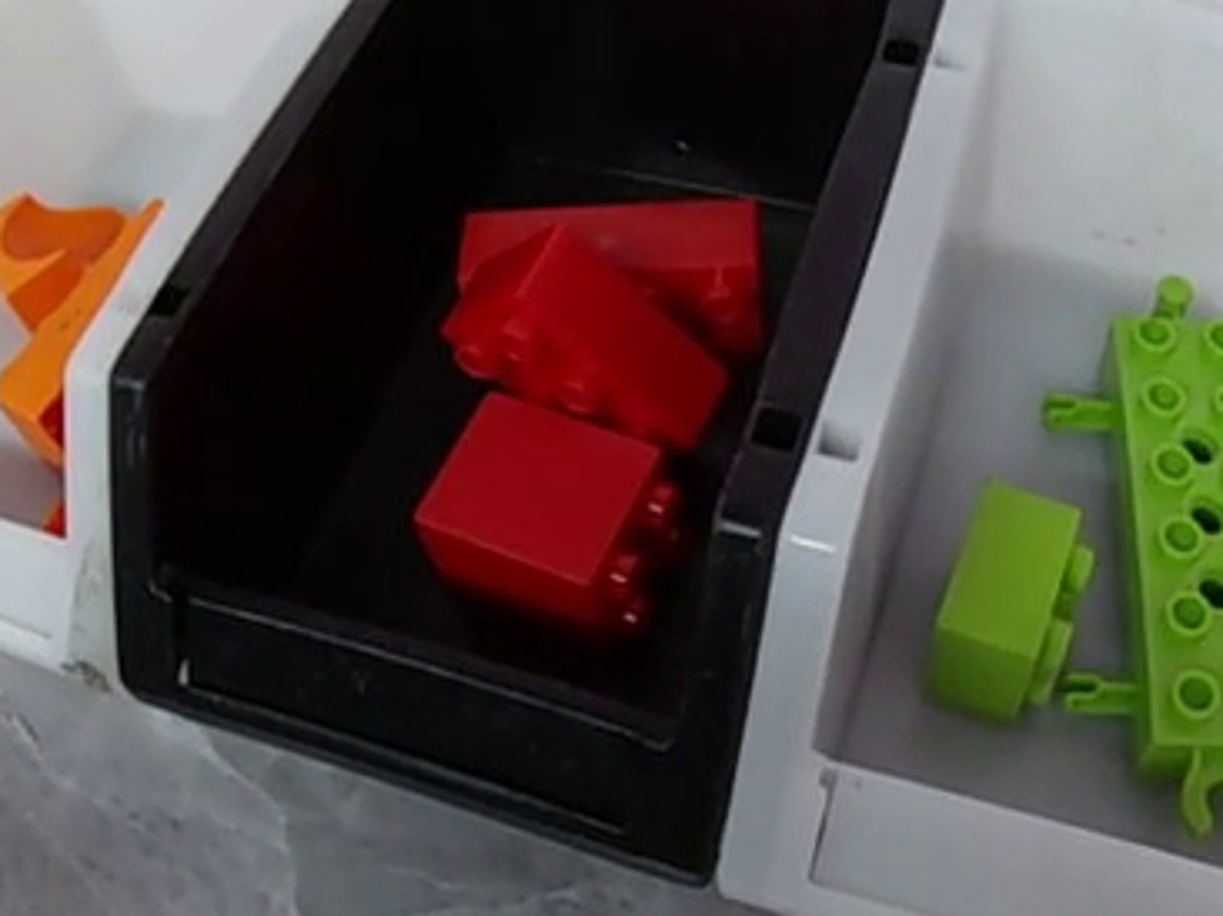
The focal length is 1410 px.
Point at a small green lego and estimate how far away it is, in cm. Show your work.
Pixel: (1004, 626)
Edges: (976, 711), (1047, 498)
Size in pixels = sqrt((1047 - 976)^2 + (711 - 498)^2) = 225 px
Actual size: about 4.1 cm
Distance = focal length * actual size / size in pixels = 1410 * 4.1 / 225 = 25.7 cm
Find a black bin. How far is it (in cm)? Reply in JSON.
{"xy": [529, 55], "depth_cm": 30.9}
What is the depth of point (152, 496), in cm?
24.4
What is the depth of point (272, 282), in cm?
26.1
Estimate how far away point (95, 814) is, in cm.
28.8
